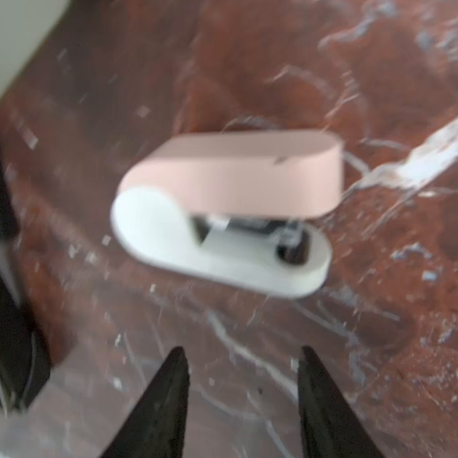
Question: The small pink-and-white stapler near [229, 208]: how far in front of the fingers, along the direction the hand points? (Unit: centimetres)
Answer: 1.1 centimetres

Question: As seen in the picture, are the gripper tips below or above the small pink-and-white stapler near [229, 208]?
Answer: below

